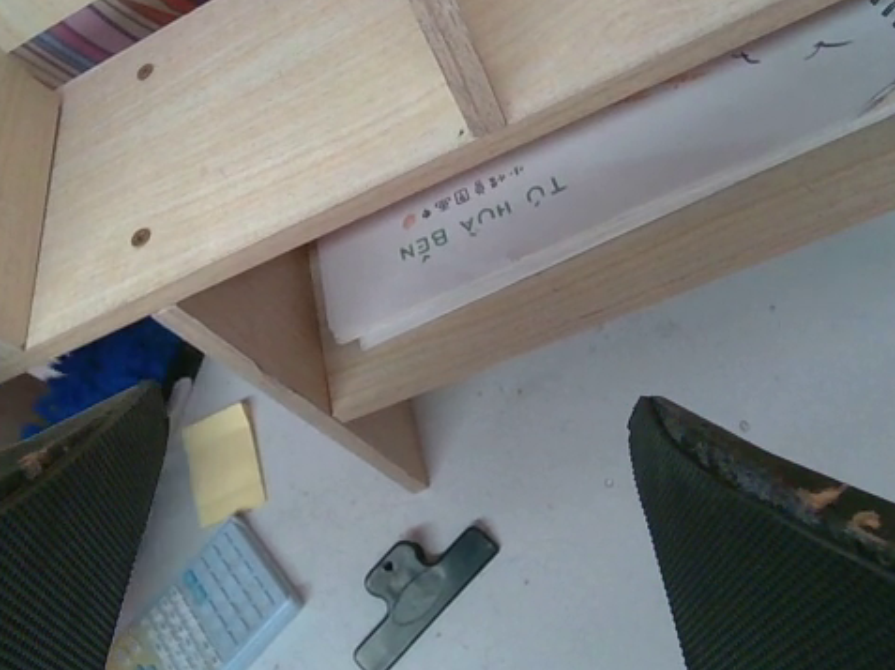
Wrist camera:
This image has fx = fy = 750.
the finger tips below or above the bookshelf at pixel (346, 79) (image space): below
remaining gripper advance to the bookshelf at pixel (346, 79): 0.15 metres
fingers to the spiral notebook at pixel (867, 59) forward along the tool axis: 0.20 metres
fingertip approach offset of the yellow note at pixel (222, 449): 0.18 metres
